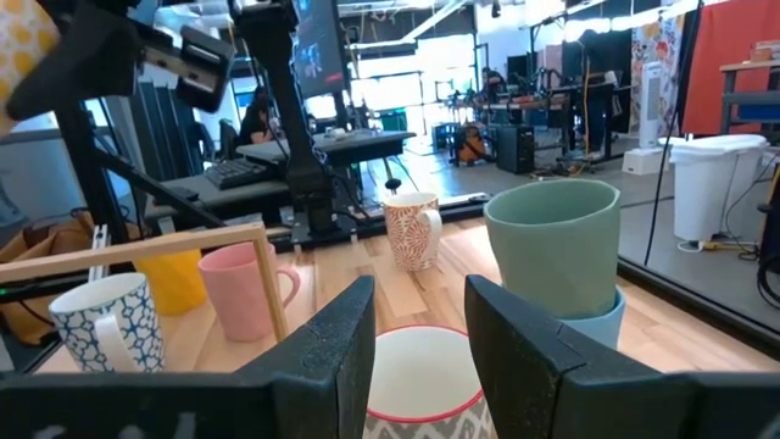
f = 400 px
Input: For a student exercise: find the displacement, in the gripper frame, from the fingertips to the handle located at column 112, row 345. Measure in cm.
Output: 26.4 left, 17.8 down, 20.2 forward
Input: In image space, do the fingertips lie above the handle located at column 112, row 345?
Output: yes
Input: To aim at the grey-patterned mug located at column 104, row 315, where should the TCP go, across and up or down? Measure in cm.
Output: 27.4 left, 15.3 down
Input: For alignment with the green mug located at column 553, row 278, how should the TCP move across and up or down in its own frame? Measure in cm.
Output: 9.8 right, 7.1 down
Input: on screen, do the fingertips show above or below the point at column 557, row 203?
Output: below
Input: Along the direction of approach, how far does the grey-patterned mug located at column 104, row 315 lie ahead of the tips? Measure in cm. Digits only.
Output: 21.4
